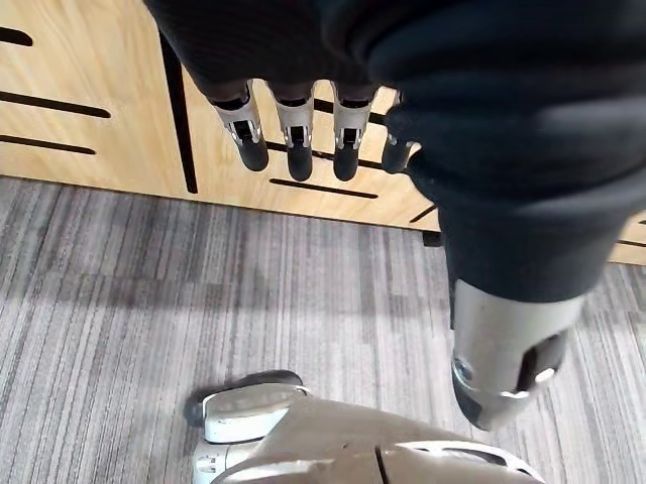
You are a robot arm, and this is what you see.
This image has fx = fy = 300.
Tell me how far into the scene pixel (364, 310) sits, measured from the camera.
Roughly 26.5 inches
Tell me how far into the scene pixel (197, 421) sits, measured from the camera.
Roughly 19.8 inches
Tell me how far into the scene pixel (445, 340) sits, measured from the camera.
Roughly 27.9 inches
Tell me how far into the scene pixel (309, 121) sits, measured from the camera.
Roughly 6.5 inches
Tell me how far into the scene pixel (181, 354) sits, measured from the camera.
Roughly 21.1 inches
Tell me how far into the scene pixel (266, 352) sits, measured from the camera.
Roughly 22.7 inches
